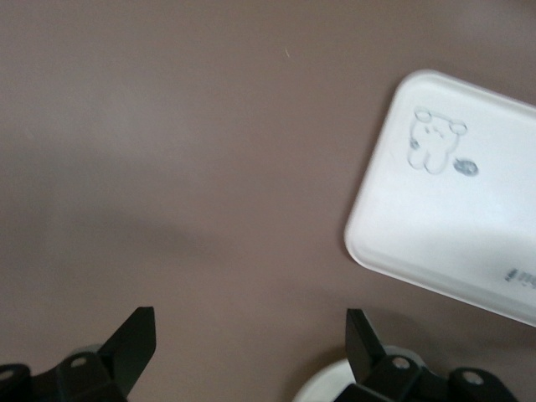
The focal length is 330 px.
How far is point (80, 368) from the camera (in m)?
0.10
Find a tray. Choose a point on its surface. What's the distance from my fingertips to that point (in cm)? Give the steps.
Where the fingertips would meet: pixel (250, 327), depth ~ 16.4 cm
Tray: pixel (456, 210), depth ~ 35.0 cm
Forward = object depth - fingertip depth = 35.0 - 16.4 = 18.6 cm
Right of the fingertips ~ 21.1 cm
Down from the fingertips ~ -5.6 cm
Distance = sqrt(forward**2 + right**2 + down**2) = sqrt(18.6**2 + 21.1**2 + (-5.6)**2) = 28.7 cm
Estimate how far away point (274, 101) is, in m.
0.35
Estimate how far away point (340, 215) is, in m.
0.36
